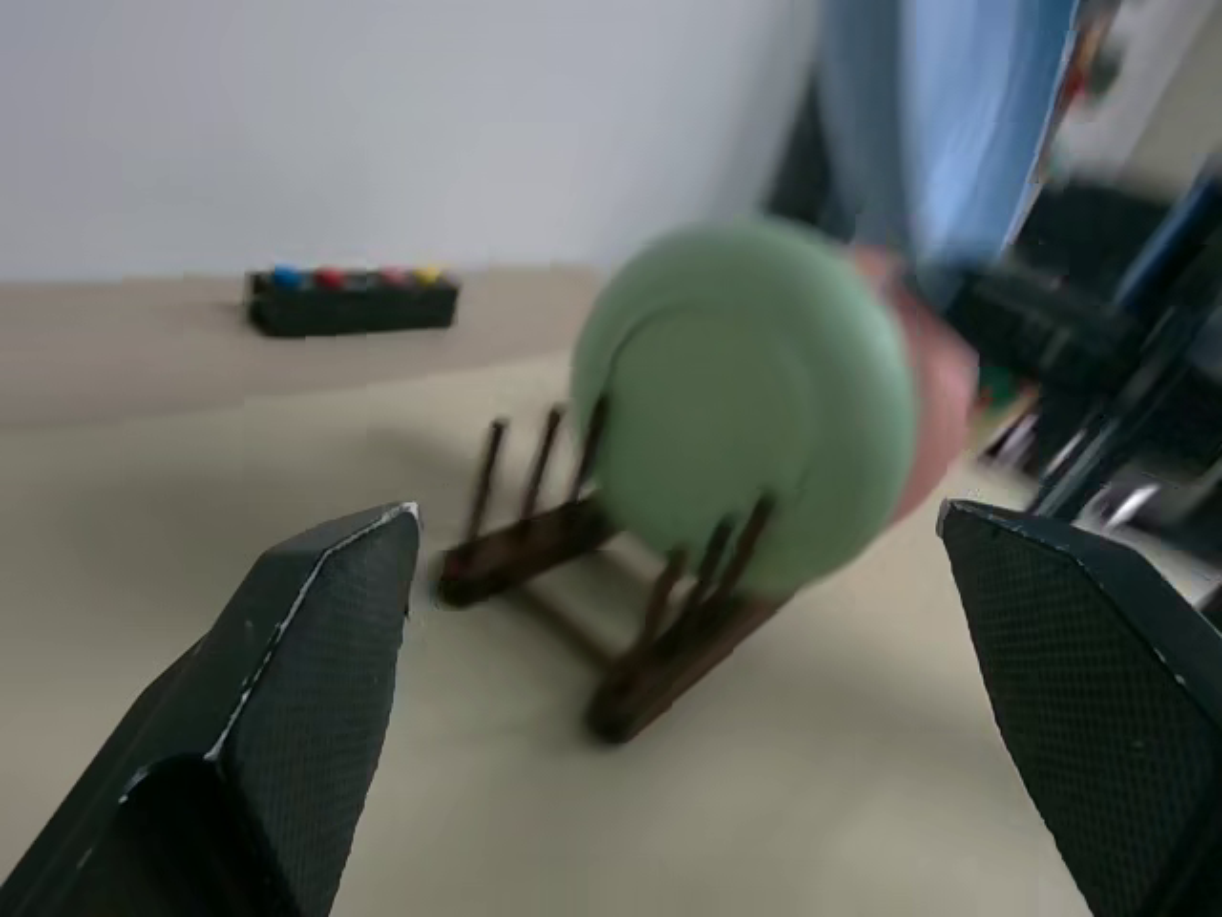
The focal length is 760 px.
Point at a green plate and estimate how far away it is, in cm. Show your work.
Location: (745, 354)
Opposite edges: (694, 229), (803, 584)
Span in the image = √((803 - 694)² + (584 - 229)²) = 371 px
Actual span ≈ 14.9 cm
Depth = focal length × actual span / span in the image = 760 × 14.9 / 371 = 30.5 cm
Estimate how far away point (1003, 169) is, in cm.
34.7
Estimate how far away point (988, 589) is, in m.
0.091
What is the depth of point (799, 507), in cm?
29.0
